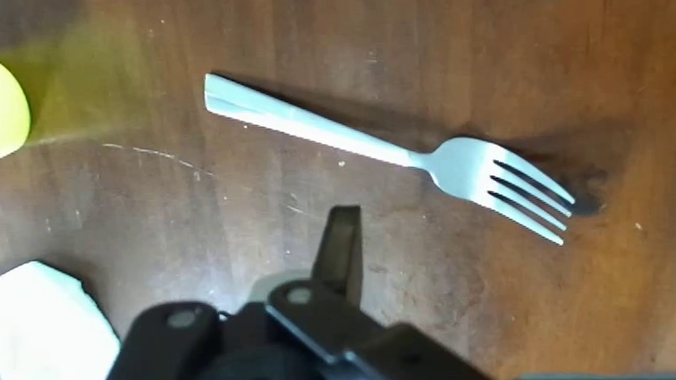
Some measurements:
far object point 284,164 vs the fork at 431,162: point 284,164
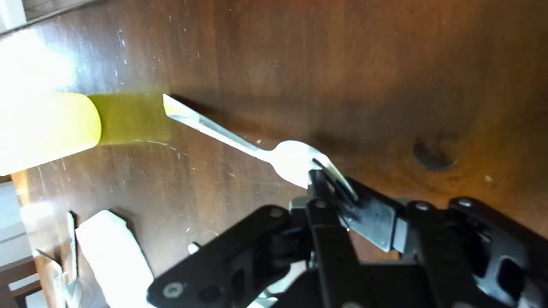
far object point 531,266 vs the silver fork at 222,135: the silver fork at 222,135
